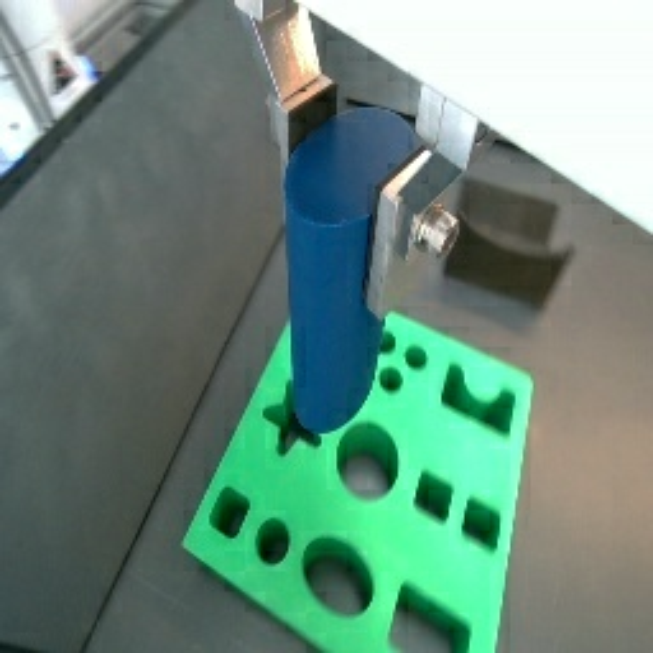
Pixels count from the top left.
<question>Of the point at <460, 353> and the point at <65, 70>, which one is farther from the camera? Format: JSON</question>
<answer>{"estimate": "point at <65, 70>"}</answer>
<question>Can you tell me which is farther away, the point at <281, 409> or the point at <210, 264>? Format: JSON</question>
<answer>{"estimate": "point at <210, 264>"}</answer>
<question>How far away does the point at <121, 26> sit from the point where this was shot in cm? Format: JSON</question>
<answer>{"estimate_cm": 89.6}</answer>
<question>I'm wondering how far the point at <65, 70> is from the point at <613, 274>. [cm] Format: JSON</question>
<answer>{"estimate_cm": 70.7}</answer>
<question>How far is the point at <531, 618> from where the picture was taken in cm? Format: JSON</question>
<answer>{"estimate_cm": 32.5}</answer>
<question>what's the real distance the point at <531, 618> to the point at <210, 264>
[cm] Format: JSON</question>
<answer>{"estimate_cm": 39.3}</answer>
